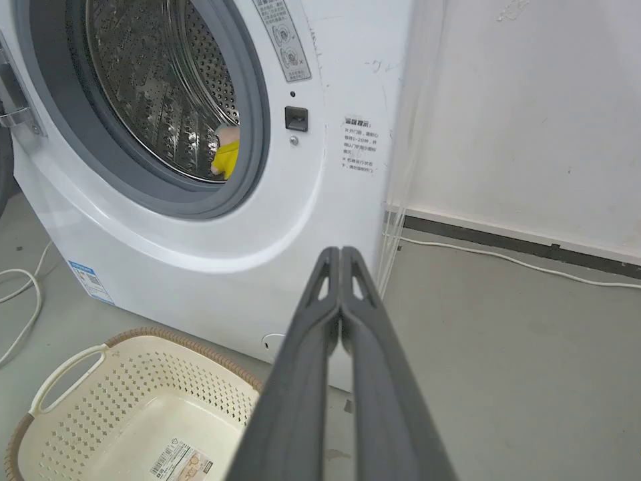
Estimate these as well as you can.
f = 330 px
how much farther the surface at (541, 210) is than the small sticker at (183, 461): 28 centimetres
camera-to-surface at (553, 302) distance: 74 centimetres
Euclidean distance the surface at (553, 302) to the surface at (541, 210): 23 centimetres
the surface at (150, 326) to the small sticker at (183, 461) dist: 30 centimetres
